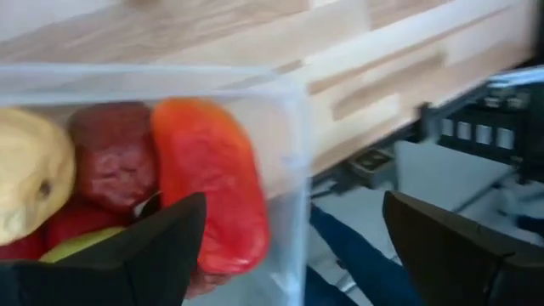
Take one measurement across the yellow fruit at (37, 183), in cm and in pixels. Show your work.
Real span ≈ 5.7 cm
Endpoints: (37, 116), (37, 228)
Apparent span = 228 - 116 = 112 px
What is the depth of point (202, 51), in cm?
26.2
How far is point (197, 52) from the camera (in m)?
0.260
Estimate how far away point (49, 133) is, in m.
0.141
